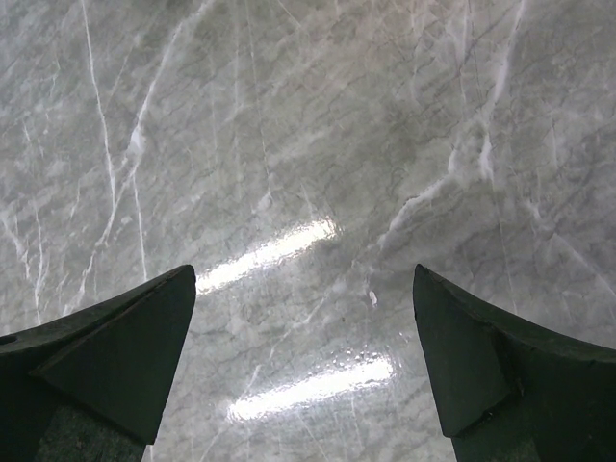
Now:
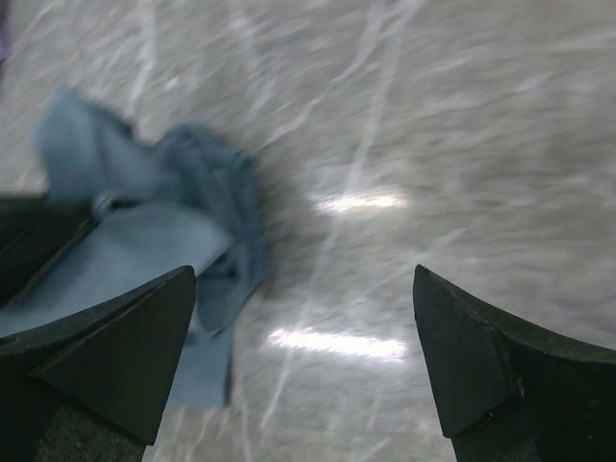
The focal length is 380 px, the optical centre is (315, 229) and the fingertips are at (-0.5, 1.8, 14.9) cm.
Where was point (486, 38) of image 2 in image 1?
[210, 168]
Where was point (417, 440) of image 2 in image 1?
out of view
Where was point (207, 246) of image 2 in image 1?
out of view
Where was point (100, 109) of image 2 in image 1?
out of view
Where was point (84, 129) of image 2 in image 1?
out of view
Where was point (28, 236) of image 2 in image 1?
out of view
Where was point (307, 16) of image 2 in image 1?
[50, 185]
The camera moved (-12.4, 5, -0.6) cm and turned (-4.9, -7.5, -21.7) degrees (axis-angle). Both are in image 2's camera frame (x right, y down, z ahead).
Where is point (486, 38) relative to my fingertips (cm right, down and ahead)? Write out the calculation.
Match in image 1: (210, 168)
Lens distortion: small
With the camera's turn undone = (210, 168) rotated by (4.9, 7.5, 21.7) degrees = (295, 111)
Shift in x = 295 - 486 = -191 px
Pixels from centre = 295 - 315 = -20 px
Depth = (focal length * move right - pixels from centre * move ahead) / shift = (380 * (-12.4) - (-20) * (-0.6)) / (-191) = (-4712 - 12) / (-191) = -4724 / (-191) = 24.7 cm
Right of the camera = (x - centre x) * depth / focal length = (486 - 315) * 24.7 / 380 = 11.1 cm
Down from the camera = (y - centre y) * depth / focal length = (38 - 229) * 24.7 / 380 = -12.4 cm
Offset = (right, down, depth) - fingertips = (11.1, -12.4, 24.7) - (-0.5, 1.8, 14.9) = (11.6, -14.2, 9.8) cm
Is that point where the fingertips would close? no
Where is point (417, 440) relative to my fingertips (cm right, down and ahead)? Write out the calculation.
Match in image 1: out of view, so can't triangulate
Estimated depth: about 25.7 cm
Right of the camera: about 6.9 cm
Down from the camera: about 14.5 cm
Offset = (right, down, depth) - fingertips = (6.9, 14.5, 25.7) - (-0.5, 1.8, 14.9) = (7.4, 12.7, 10.8) cm
Is that point where the fingertips would close? no
